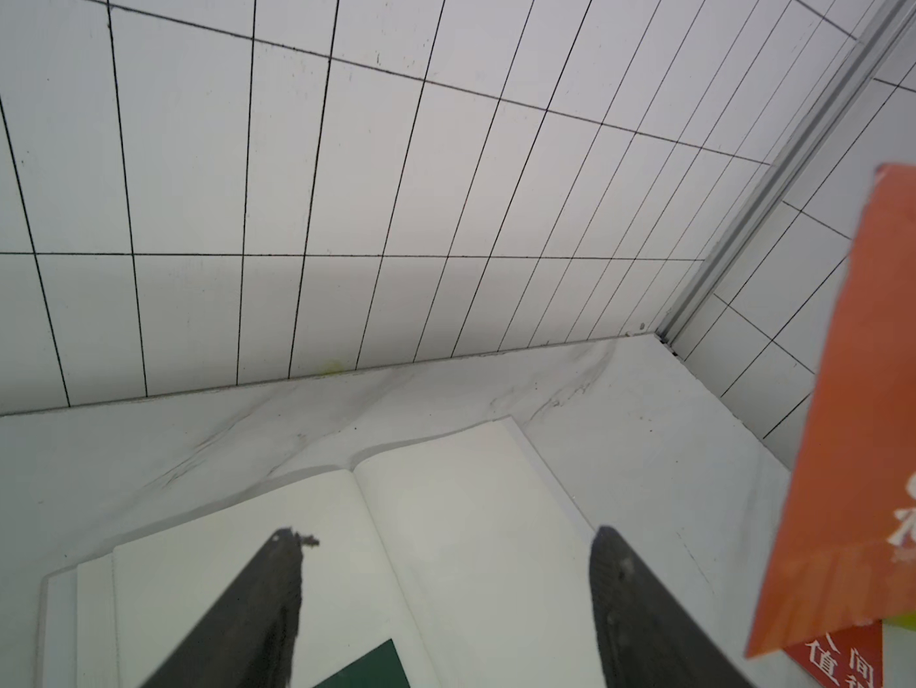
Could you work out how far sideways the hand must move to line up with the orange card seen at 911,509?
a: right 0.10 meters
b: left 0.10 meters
a
